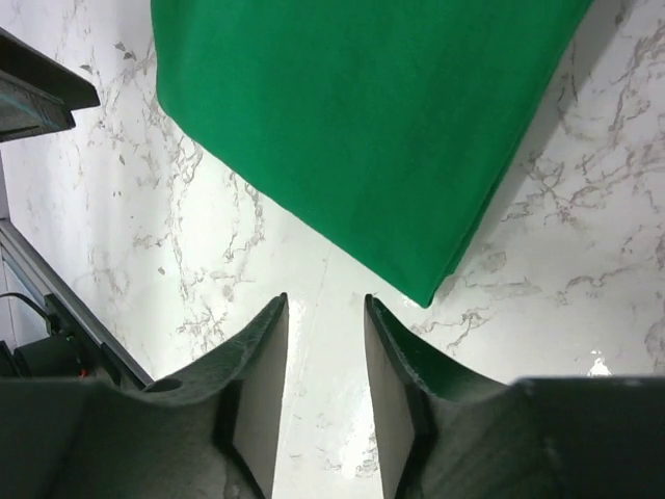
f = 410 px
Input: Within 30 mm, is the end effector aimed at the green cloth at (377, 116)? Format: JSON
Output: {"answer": false}
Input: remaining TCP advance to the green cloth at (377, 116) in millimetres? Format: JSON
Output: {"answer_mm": 68}
